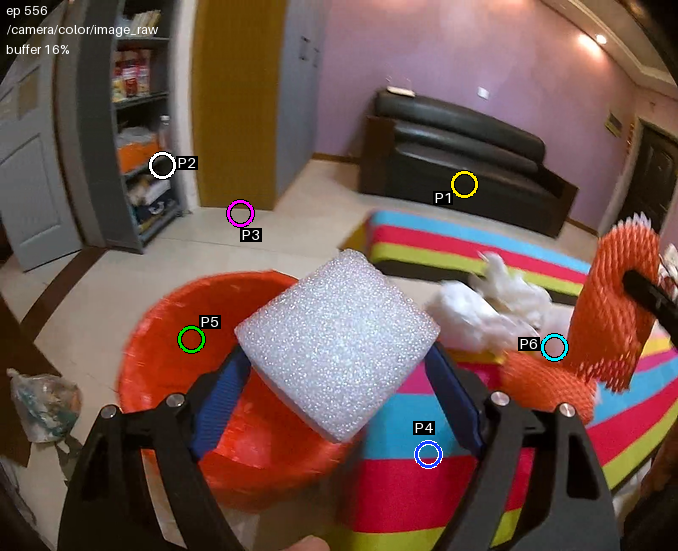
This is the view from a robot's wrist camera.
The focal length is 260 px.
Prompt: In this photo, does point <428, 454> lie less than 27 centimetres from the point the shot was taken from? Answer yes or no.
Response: yes

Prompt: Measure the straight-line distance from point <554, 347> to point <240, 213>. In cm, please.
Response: 145.0 centimetres

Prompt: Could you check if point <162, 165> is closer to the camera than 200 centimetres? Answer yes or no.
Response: yes

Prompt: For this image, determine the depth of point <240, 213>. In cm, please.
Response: 134.6 centimetres

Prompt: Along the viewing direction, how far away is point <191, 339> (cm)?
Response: 30.4 centimetres

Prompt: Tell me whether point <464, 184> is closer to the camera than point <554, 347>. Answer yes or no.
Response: no

